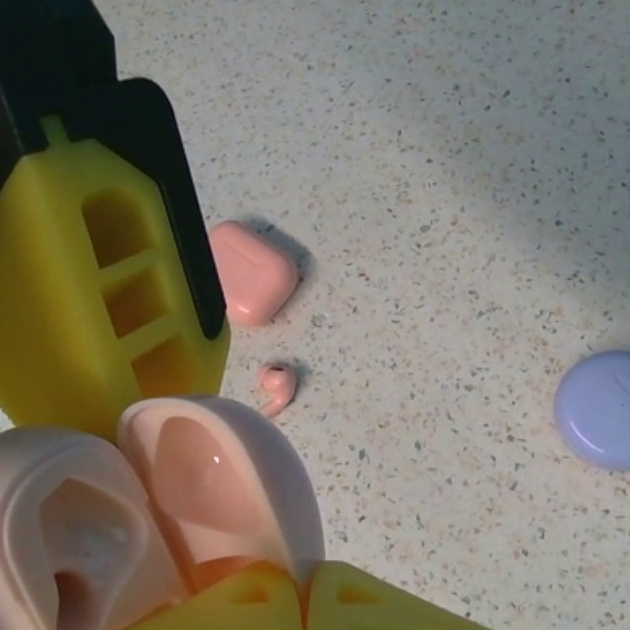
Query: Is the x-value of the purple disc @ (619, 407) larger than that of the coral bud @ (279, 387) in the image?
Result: yes
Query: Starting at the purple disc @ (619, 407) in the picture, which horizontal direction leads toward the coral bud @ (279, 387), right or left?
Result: left
